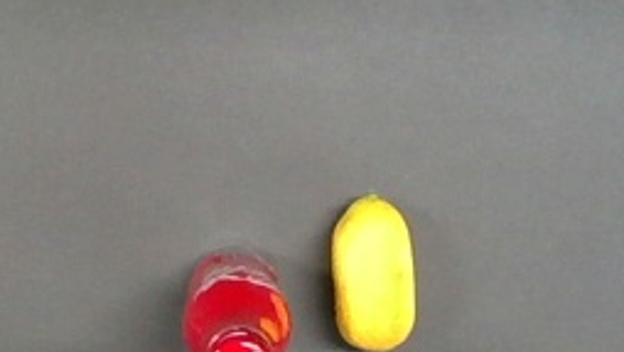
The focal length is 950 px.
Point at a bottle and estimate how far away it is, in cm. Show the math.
Location: (234, 313)
Edges: (185, 326), (291, 326)
Apparent size = 291 − 185 = 106 px
Physical size ≈ 4.9 cm
Depth = focal length × physical size ÷ apparent size = 950 × 4.9 ÷ 106 = 43.9 cm
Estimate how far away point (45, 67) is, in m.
0.55
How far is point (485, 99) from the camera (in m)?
0.55
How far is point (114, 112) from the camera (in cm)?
55.2
